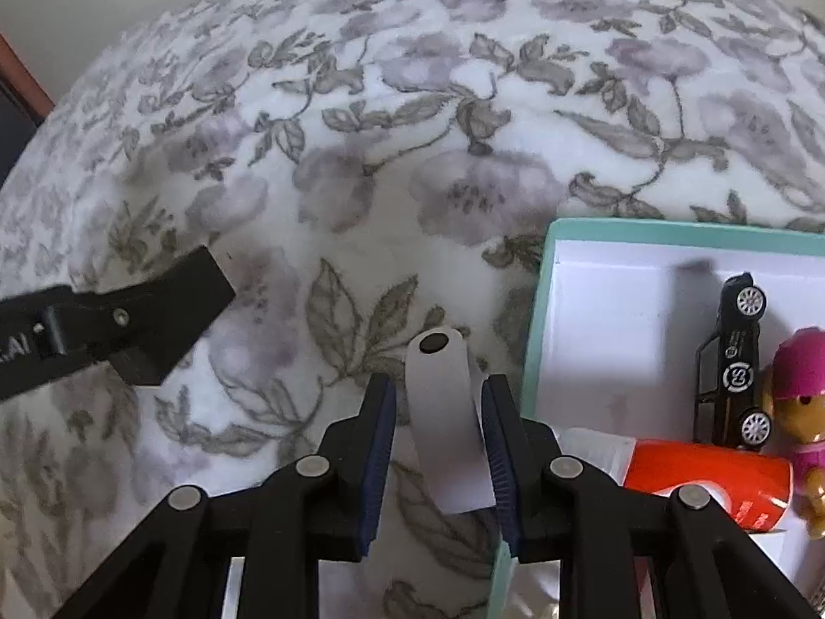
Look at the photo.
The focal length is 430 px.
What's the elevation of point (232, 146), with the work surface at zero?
0 mm.
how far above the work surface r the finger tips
35 mm.
